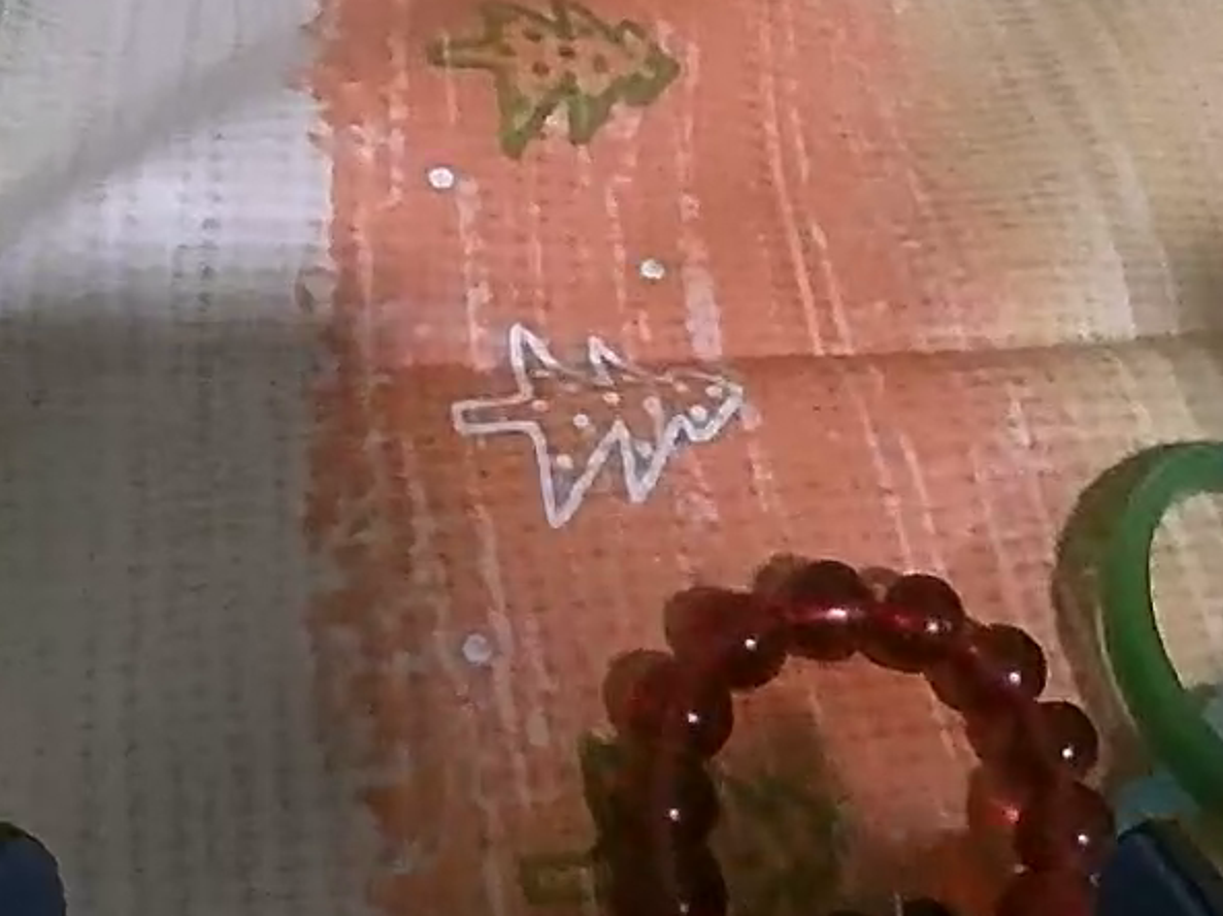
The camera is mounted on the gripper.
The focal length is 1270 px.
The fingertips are 2.6 cm off the bed.
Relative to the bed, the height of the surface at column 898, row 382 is 0.0 cm.
